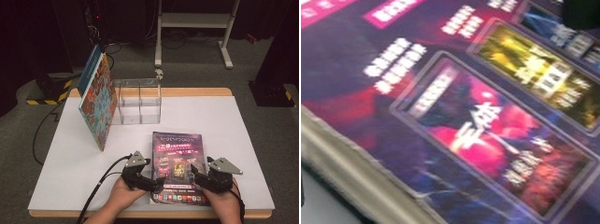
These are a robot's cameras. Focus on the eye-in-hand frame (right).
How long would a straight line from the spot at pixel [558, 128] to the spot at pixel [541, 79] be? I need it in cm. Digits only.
3

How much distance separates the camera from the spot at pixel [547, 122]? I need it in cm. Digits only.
15

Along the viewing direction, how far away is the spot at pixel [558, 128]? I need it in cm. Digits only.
15

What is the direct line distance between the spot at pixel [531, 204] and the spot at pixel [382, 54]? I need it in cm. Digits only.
8

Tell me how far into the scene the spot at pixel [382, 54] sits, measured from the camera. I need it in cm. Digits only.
14

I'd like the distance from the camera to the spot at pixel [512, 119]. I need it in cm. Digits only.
15

